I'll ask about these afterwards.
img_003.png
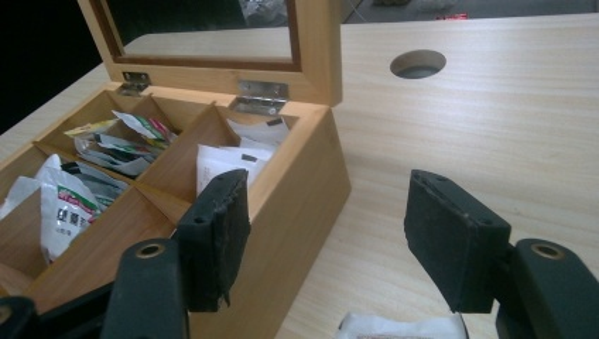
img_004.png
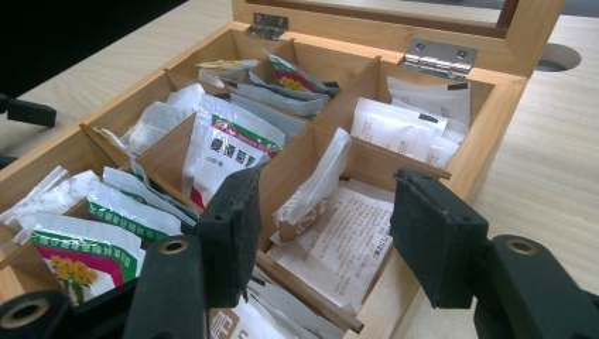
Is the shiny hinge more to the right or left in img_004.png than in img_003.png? right
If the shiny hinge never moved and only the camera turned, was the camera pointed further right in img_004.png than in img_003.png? no
